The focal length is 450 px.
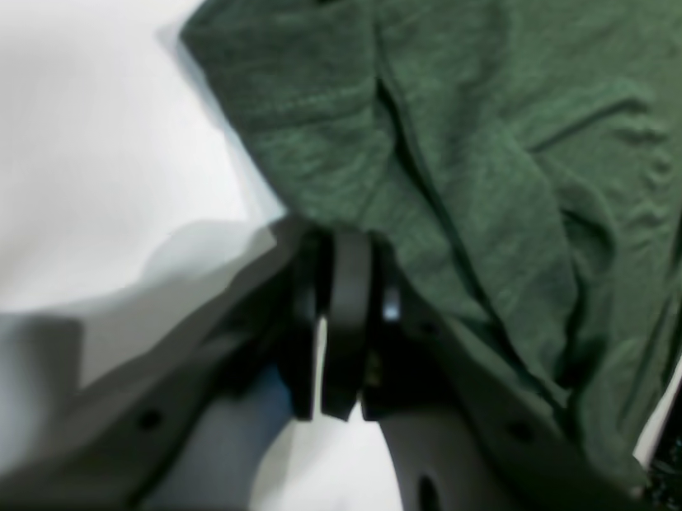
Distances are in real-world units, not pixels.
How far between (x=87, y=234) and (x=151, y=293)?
0.71 inches

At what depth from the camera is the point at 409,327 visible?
8.6 cm

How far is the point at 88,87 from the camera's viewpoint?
82 millimetres

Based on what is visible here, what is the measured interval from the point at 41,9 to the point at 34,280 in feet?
0.152

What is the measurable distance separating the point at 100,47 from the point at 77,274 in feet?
0.138

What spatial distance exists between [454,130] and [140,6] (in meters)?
0.105

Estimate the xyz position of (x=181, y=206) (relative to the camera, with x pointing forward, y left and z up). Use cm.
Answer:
(9.8, 3.5, 1.1)

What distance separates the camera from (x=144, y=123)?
0.090 meters

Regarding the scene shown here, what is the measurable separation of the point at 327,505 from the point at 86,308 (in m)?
0.107

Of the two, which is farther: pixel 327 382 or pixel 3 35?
pixel 327 382

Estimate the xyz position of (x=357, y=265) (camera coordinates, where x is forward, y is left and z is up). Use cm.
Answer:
(9.7, -0.4, -0.2)

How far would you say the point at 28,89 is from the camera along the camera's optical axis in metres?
0.076

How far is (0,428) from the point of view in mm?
82

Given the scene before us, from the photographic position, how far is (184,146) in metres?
0.096

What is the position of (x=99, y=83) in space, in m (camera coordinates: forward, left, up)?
(0.083, 0.044, 0.031)

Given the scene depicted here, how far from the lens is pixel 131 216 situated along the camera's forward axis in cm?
9.1

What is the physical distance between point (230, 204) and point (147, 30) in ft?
0.126

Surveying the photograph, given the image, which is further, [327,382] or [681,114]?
[681,114]

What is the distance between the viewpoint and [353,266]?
0.097 meters

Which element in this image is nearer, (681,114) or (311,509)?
(311,509)

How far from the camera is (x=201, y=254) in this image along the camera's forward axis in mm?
104

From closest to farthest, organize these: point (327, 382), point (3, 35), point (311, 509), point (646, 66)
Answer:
1. point (3, 35)
2. point (327, 382)
3. point (311, 509)
4. point (646, 66)

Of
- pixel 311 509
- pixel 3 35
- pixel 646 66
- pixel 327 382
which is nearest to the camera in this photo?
pixel 3 35
